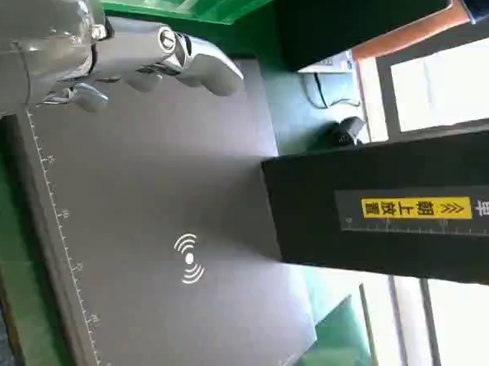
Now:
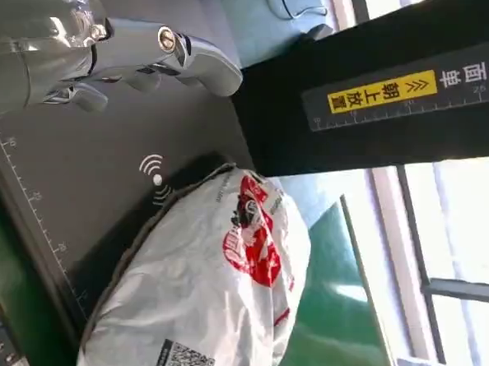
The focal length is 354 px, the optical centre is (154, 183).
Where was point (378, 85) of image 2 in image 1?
[413, 201]
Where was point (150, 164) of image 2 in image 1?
[184, 242]
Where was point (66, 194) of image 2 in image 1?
[105, 266]
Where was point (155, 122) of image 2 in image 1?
[194, 202]
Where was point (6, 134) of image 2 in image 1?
[61, 205]
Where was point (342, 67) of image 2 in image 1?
[378, 177]
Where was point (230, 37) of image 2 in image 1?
[270, 125]
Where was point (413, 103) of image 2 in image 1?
[447, 223]
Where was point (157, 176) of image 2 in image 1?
[189, 255]
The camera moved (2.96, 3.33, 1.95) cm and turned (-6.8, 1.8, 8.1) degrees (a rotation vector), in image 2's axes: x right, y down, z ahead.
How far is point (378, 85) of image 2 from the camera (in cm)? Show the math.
In image 1: (413, 201)
Lens distortion: small
With the camera's turn undone = (413, 201) rotated by (6.8, -1.8, -8.1) degrees = (395, 124)
Parallax in y = 124 - 85 = 39 px
Pixels from centre = 124 - 183 = -59 px
Depth = (focal length × move down - pixels from centre × move ahead) / parallax = (354 × 3.33 - (-59) × 1.95) / 39 = (1178.82 - (-115.05)) / 39 = 1293.87 / 39 = 33.2 cm
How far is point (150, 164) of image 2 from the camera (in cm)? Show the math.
In image 1: (184, 242)
Lens distortion: small
With the camera's turn undone = (184, 242) rotated by (6.8, -1.8, -8.1) degrees = (178, 196)
Parallax in y = 196 - 164 = 32 px
Pixels from centre = 196 - 183 = 13 px
Depth = (focal length × move down - pixels from centre × move ahead) / parallax = (354 × 3.33 - 13 × 1.95) / 32 = (1178.82 - 25.35) / 32 = 1153.47 / 32 = 36.0 cm
